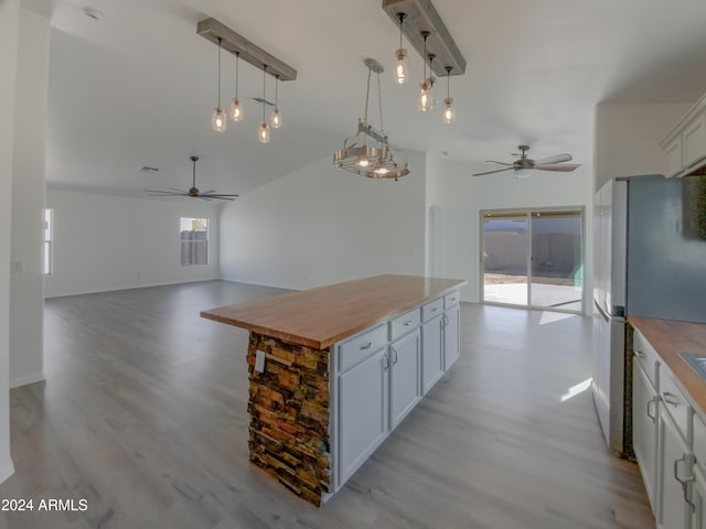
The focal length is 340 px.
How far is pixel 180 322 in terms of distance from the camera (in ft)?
17.9

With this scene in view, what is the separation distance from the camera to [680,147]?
6.14 ft

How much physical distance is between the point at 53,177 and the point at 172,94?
456cm

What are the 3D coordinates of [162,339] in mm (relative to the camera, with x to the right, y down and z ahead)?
(-2532, 1005, 4504)

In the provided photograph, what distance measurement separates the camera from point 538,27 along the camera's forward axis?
205 centimetres

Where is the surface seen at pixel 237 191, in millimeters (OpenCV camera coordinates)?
(-3217, -2047, 9445)

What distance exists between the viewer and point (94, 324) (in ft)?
17.3

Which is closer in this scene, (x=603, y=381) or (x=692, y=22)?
(x=692, y=22)

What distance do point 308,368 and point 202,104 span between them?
4.20 metres

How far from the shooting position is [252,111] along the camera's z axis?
4.79 meters

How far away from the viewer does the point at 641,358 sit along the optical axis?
1850 millimetres

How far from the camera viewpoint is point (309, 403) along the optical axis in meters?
1.75

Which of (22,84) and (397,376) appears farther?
(22,84)

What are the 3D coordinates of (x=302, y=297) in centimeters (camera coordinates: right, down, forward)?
(-40, 26, 268)

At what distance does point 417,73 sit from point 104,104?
3.95 m

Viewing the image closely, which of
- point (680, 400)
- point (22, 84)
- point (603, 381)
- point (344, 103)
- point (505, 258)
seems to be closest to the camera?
point (680, 400)

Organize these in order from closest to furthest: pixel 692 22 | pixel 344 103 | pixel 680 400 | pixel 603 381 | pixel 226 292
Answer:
pixel 680 400 → pixel 692 22 → pixel 603 381 → pixel 344 103 → pixel 226 292

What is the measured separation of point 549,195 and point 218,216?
30.2 feet

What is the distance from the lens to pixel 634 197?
6.49ft

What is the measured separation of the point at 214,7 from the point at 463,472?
347cm

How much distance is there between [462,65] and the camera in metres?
2.59

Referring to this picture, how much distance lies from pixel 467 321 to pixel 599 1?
4527 mm

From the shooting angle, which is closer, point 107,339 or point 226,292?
point 107,339
